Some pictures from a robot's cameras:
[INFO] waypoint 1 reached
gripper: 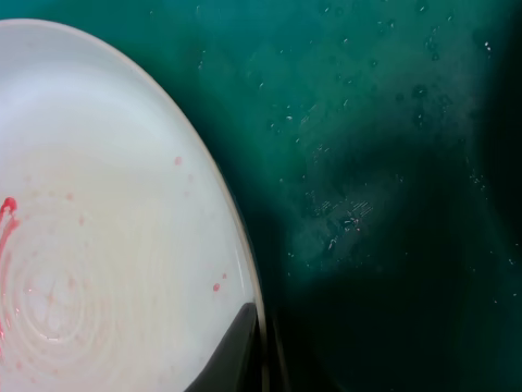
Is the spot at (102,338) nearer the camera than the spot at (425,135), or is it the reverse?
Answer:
The spot at (425,135) is the nearer one.
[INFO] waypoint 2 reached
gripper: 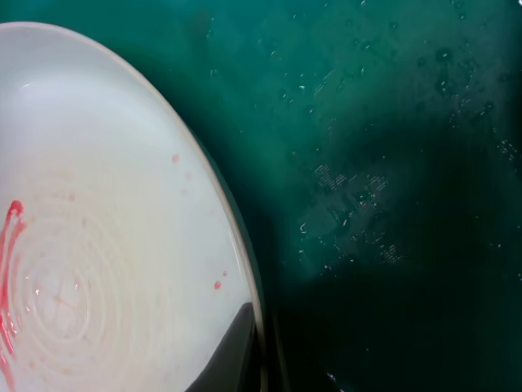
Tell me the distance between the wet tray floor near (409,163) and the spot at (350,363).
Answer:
Estimated: 5.4 centimeters.
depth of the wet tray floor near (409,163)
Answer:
Roughly 8.5 centimeters from the viewpoint.
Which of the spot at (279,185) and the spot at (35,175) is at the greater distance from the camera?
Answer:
The spot at (35,175), I'd say.
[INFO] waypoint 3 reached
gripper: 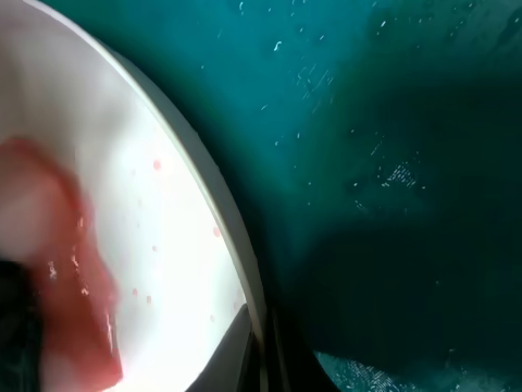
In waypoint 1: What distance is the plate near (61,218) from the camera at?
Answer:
About 12.8 centimeters.
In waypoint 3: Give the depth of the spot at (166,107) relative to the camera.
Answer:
About 9.5 centimeters.
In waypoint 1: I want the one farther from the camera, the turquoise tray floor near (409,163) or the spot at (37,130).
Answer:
The spot at (37,130) sits farther back.
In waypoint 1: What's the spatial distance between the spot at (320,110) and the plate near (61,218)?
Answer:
Around 9.9 centimeters, point to point.
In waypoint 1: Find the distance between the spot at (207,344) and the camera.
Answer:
I'd say 10.7 centimeters.
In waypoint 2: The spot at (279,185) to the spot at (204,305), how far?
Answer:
Looks like 4.3 centimeters.
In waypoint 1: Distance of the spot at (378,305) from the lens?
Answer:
I'd say 9.2 centimeters.
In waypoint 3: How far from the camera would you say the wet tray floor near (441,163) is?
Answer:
Roughly 7.4 centimeters from the viewpoint.
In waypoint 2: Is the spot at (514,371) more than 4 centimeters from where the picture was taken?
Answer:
yes
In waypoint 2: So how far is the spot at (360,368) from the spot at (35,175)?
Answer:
About 13.0 centimeters, straight-line.
